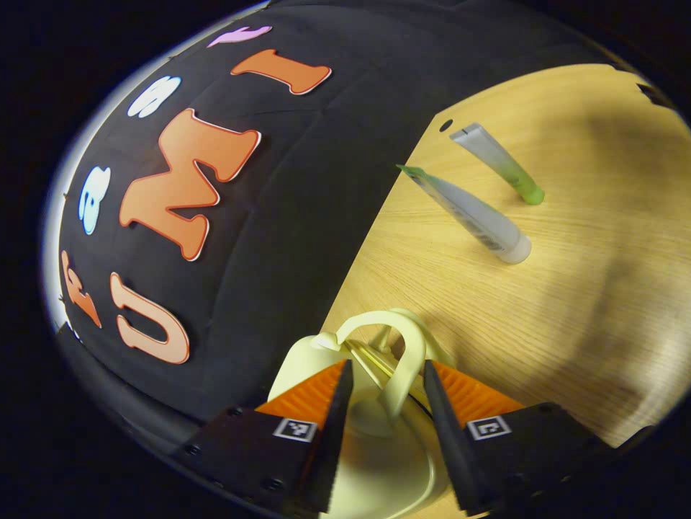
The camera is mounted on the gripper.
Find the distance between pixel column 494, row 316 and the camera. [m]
0.205
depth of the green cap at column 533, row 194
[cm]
19.2
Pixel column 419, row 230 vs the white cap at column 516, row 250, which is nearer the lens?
white cap at column 516, row 250
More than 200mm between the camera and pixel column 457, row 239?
Yes.
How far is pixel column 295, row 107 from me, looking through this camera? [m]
0.474
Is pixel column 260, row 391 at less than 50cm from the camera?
No.
